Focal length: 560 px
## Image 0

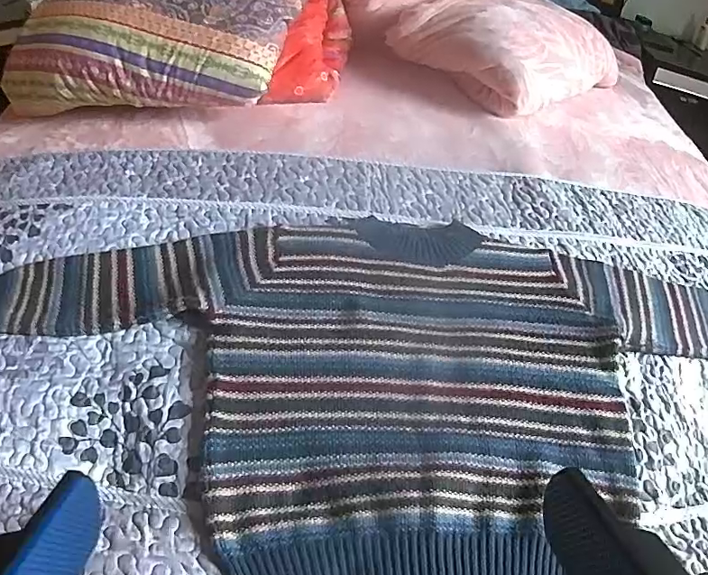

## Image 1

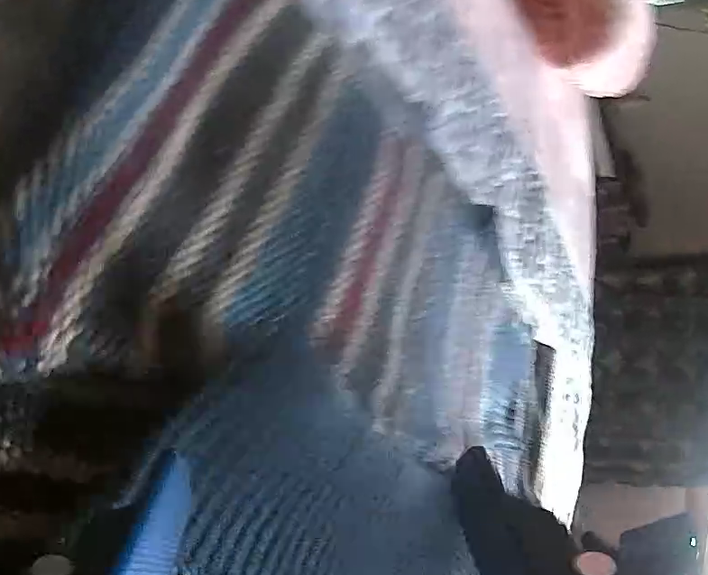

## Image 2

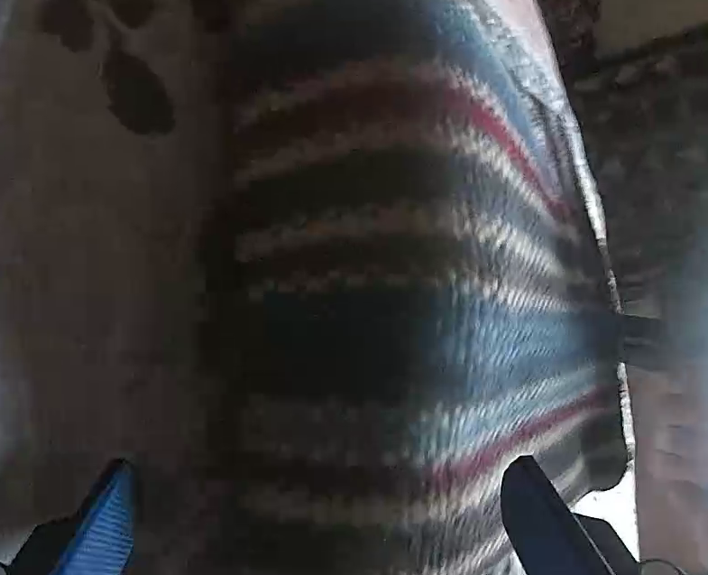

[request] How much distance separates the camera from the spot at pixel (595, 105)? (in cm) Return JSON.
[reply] {"result_cm": 236.7}
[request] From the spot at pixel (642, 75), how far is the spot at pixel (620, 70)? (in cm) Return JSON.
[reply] {"result_cm": 11.4}
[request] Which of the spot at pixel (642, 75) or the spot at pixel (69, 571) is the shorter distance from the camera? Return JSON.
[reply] {"result": "spot at pixel (69, 571)"}
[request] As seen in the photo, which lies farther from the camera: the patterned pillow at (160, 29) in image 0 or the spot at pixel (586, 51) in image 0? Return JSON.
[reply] {"result": "spot at pixel (586, 51) in image 0"}
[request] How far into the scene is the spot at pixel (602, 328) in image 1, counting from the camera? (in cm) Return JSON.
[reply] {"result_cm": 261.0}
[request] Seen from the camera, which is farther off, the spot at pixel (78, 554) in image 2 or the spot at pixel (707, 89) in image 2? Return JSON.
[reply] {"result": "spot at pixel (707, 89) in image 2"}
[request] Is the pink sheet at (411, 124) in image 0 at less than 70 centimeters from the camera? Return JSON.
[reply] {"result": false}
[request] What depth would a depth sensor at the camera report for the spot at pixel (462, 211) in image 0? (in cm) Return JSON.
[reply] {"result_cm": 91.7}
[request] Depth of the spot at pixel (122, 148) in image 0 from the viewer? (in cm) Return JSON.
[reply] {"result_cm": 96.9}
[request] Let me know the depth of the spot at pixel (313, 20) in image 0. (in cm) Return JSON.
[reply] {"result_cm": 112.7}
